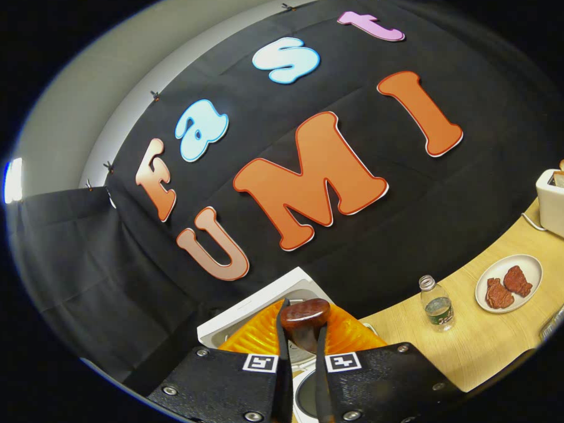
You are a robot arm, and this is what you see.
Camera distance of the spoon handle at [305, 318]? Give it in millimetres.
99 mm
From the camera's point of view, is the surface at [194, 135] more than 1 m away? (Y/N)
N
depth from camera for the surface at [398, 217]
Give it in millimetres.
502 mm
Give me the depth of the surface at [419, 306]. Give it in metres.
0.445 m
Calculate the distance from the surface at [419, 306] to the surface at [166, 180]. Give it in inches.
41.5 in
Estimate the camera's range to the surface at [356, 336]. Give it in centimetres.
8.4 cm
